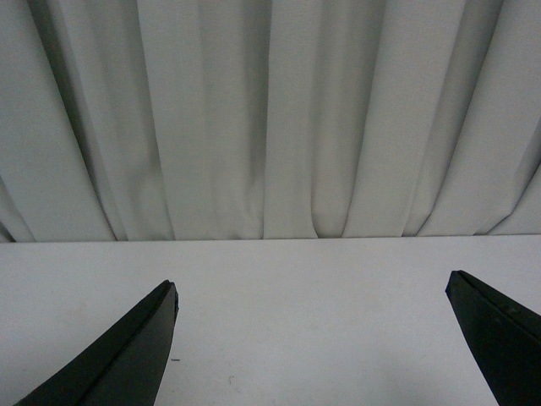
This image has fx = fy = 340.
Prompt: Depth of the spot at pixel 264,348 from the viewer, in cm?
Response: 38.0 centimeters, roughly.

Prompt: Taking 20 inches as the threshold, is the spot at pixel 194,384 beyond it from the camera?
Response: No

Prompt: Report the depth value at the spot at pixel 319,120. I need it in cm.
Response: 43.0 centimeters, roughly.

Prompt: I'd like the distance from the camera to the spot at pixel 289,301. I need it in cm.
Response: Around 44.2 centimeters.

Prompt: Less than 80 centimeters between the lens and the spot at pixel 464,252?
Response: Yes

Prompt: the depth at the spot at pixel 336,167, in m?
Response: Estimated at 0.472 meters.

